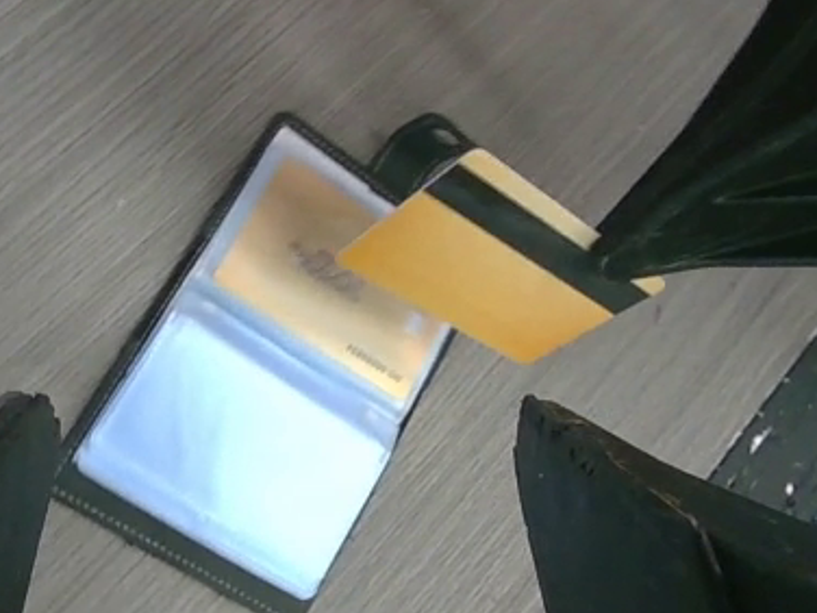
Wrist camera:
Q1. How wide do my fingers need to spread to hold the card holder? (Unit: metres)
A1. 0.100

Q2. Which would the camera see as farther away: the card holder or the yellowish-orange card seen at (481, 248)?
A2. card holder

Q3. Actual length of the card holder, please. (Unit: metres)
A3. 0.153

